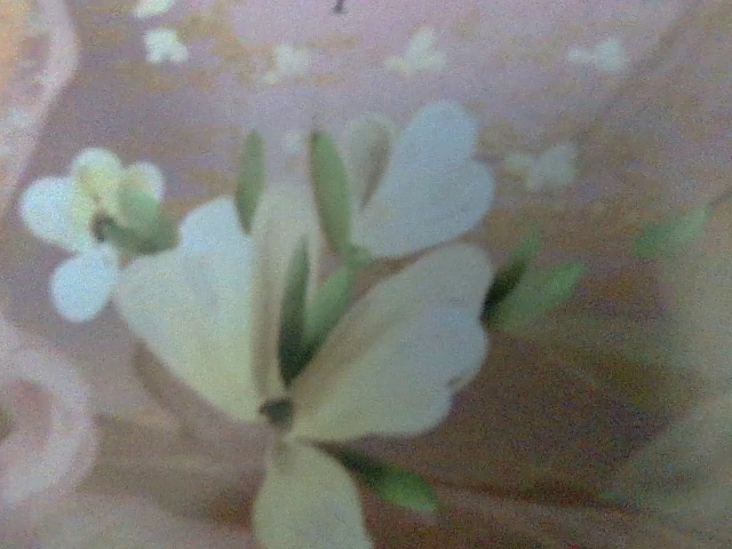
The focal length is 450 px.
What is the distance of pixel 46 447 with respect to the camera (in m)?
0.12

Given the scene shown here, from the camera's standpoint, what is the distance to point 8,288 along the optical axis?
126mm

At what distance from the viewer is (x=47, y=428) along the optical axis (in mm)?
125

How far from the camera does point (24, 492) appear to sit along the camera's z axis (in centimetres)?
12.3
